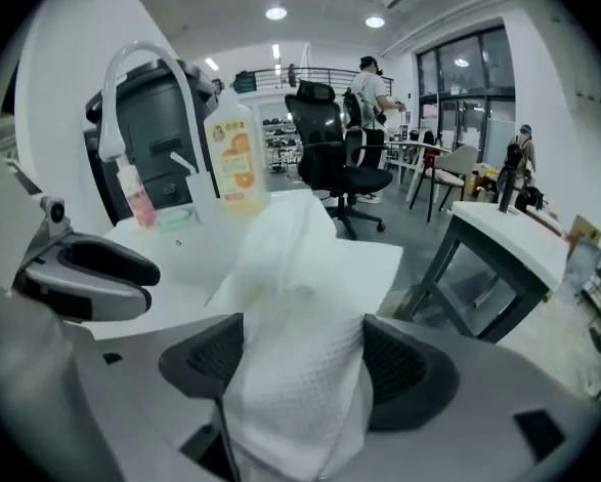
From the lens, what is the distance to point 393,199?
5.948ft

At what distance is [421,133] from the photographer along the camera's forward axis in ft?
11.142

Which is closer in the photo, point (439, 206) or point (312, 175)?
point (312, 175)

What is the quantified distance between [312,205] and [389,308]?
0.811 m

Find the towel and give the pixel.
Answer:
(292, 282)

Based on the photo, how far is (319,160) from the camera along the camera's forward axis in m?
0.807

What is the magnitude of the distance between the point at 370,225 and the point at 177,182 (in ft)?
4.346

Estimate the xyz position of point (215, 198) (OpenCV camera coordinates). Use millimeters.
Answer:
(-193, -96, 319)

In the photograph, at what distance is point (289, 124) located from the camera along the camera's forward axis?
14.316 ft

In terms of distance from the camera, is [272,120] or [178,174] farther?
[272,120]

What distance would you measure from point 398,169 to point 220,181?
314.9 cm

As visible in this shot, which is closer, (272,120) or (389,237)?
(389,237)

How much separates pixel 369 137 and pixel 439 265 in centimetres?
141.1

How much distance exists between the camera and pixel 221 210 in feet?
1.057

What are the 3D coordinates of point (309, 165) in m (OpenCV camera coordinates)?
(0.058, -0.473, 0.915)

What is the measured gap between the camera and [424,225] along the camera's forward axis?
122.7cm

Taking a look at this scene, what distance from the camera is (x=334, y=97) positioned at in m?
0.945

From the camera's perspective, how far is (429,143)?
3.414 meters
